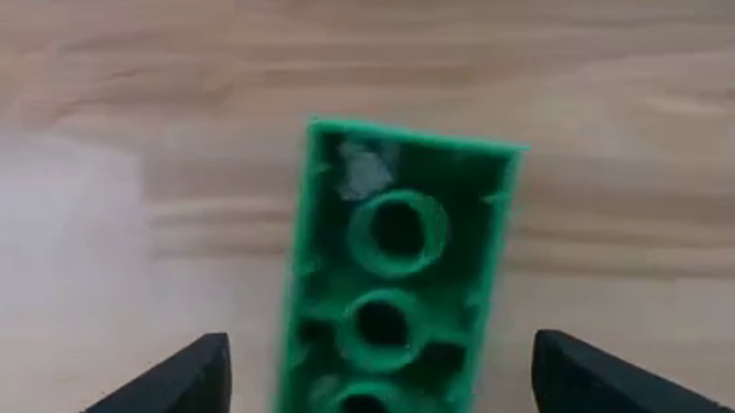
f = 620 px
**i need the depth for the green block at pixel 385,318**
4.3 inches

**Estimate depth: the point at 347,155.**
4.2 inches

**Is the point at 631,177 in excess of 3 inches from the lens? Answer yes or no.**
Yes

